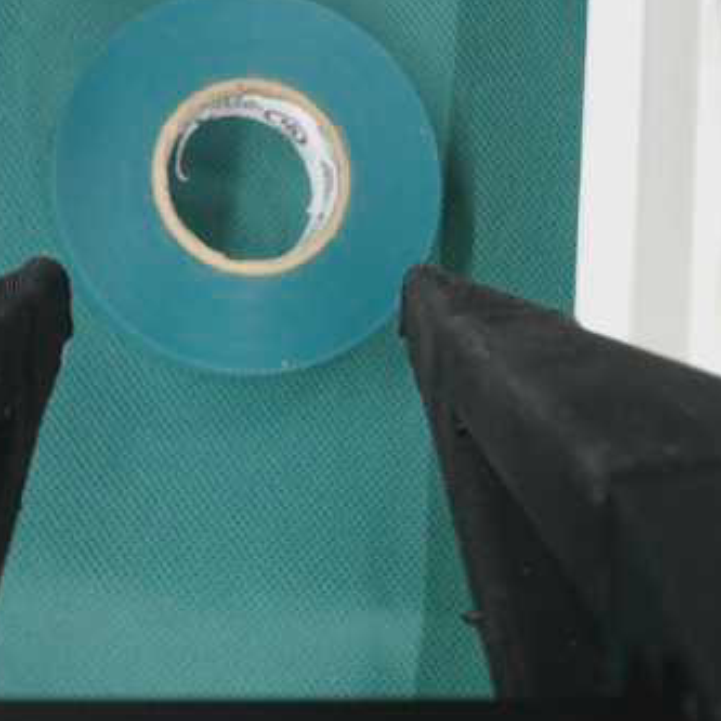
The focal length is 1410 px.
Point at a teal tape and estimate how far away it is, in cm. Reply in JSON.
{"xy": [217, 317], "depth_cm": 25.1}
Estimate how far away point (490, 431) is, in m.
0.12
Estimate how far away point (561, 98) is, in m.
0.29
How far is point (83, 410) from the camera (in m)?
0.26
